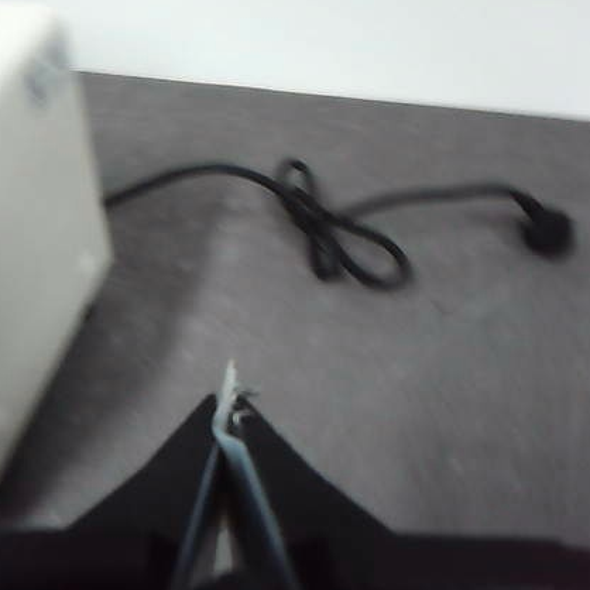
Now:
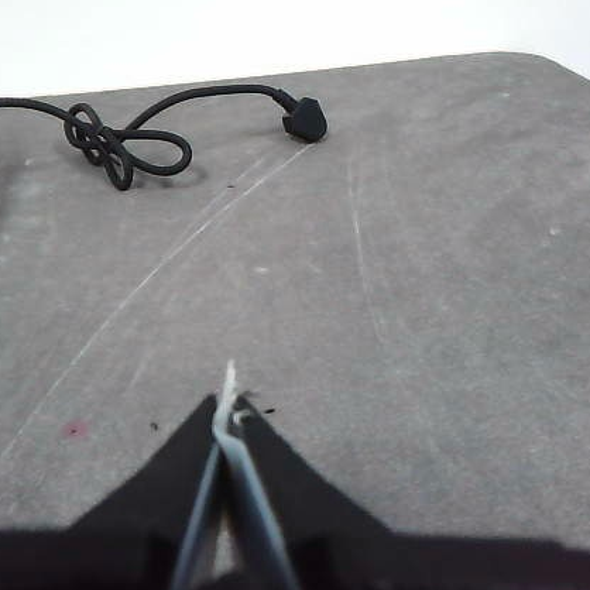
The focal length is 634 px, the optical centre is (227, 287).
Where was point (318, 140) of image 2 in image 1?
[556, 256]
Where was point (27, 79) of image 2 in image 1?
[242, 70]
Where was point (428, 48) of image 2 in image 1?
out of view
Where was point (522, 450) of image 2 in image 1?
out of view
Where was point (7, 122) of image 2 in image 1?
[215, 128]
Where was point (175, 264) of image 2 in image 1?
[364, 426]
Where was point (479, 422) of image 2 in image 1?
out of view
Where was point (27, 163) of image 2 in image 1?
[228, 204]
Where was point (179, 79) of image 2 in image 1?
[406, 99]
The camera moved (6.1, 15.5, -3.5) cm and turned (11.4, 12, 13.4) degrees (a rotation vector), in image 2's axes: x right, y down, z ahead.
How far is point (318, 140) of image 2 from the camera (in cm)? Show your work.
Match in image 1: (556, 256)
Lens distortion: small
With the camera's turn undone = (556, 256) rotated by (-11.4, -12, -13.4) degrees = (402, 324)
Parallax in y = 324 − 140 = 184 px
Pixels from centre = 324 − 287 = 37 px
Depth = (focal length × move down − pixels from centre × move ahead) / parallax = (634 × 15.5 − 37 × (-3.5)) / 184 = (9827 − (-129.5)) / 184 = 9956.5 / 184 = 54.1 cm
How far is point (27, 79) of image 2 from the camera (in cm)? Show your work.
Match in image 1: (242, 70)
Lens distortion: small
With the camera's turn undone = (242, 70) rotated by (-11.4, -12, -13.4) degrees = (75, 217)
Parallax in y = 217 − 79 = 138 px
Pixels from centre = 217 − 287 = -70 px
Depth = (focal length × move down − pixels from centre × move ahead) / parallax = (634 × 15.5 − (-70) × (-3.5)) / 138 = (9827 − 245) / 138 = 9582 / 138 = 69.4 cm
